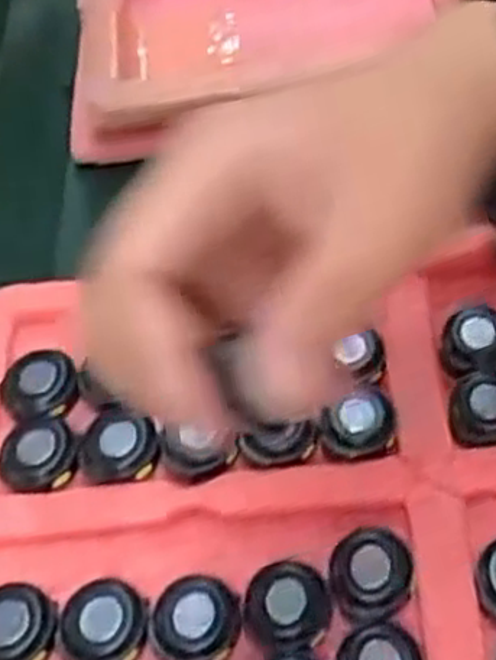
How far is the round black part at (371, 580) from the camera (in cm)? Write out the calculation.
Edges: (372, 526), (372, 622)
True span ≈ 3.3 cm
Span in the image = 622 - 526 = 96 px
Focal length ≈ 1000 px
Distance = focal length · true span / span in the image = 1000 · 3.3 / 96 = 34.4 cm
